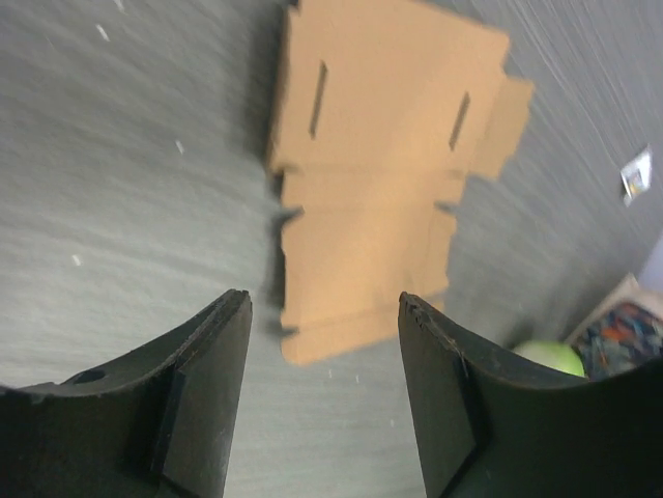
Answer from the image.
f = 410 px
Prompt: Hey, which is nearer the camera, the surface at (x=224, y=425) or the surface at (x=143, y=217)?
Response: The surface at (x=224, y=425)

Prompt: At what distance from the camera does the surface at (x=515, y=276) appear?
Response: 45.4 centimeters

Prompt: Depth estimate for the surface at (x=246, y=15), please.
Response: 19.7 centimeters

